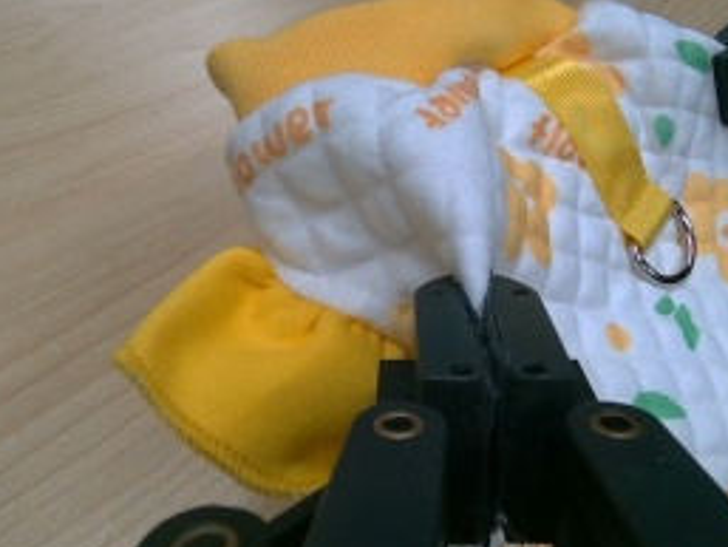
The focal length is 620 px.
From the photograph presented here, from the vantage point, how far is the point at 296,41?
0.136 meters

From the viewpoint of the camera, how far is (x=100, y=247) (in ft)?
0.733

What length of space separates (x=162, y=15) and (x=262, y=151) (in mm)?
228

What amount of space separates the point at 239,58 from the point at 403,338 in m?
0.070

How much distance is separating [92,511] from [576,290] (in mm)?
142

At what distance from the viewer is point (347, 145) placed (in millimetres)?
108

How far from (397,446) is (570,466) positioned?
0.77 inches

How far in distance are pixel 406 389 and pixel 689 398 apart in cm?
7.1

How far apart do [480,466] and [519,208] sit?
57 millimetres

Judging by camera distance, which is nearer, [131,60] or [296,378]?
[296,378]

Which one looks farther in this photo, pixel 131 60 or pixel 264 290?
pixel 131 60

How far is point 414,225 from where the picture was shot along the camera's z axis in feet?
0.346

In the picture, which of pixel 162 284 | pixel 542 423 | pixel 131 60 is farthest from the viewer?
pixel 131 60

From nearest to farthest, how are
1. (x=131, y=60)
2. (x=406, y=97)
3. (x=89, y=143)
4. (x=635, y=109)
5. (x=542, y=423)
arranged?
1. (x=542, y=423)
2. (x=406, y=97)
3. (x=635, y=109)
4. (x=89, y=143)
5. (x=131, y=60)

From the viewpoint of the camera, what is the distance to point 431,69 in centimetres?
13.4

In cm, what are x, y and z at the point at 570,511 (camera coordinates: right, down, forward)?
(2.4, 2.8, 6.9)

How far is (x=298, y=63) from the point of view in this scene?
133 millimetres

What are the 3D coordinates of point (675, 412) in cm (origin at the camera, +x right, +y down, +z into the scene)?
(6.2, 2.7, 11.7)

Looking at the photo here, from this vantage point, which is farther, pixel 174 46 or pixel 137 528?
pixel 174 46

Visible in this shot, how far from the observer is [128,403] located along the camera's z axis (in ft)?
0.626

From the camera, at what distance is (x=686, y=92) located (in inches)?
6.21

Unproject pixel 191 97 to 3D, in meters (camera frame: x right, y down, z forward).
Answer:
(-0.074, -0.076, 0.275)

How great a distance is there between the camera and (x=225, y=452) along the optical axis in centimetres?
11.7
